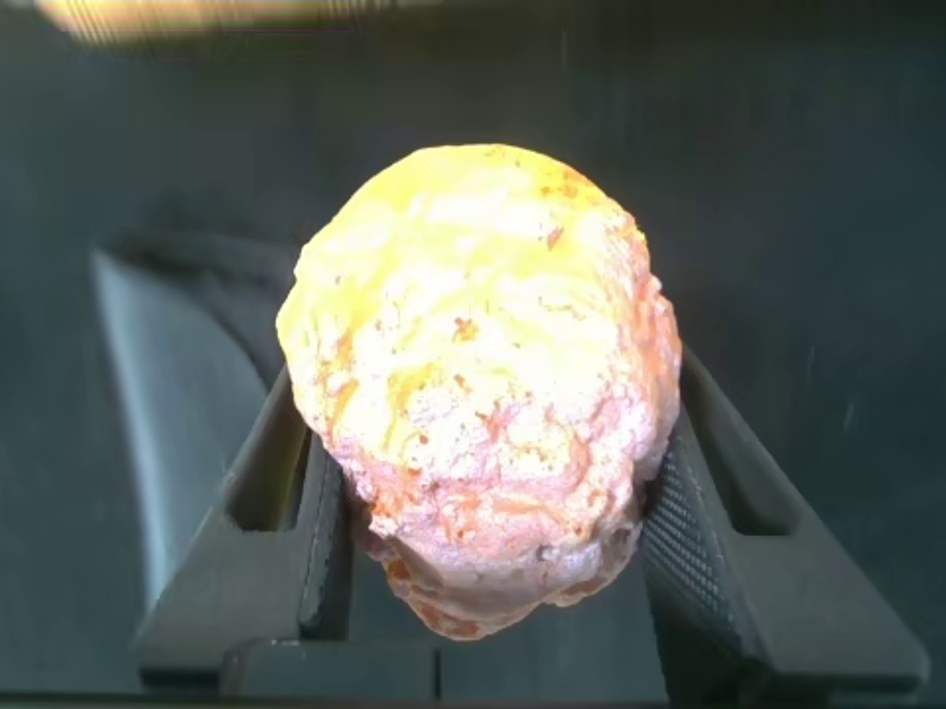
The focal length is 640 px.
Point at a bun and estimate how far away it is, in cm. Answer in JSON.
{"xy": [479, 375], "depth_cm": 7.3}
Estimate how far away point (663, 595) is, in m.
0.090
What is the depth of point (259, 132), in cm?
22.9
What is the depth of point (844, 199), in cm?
20.1
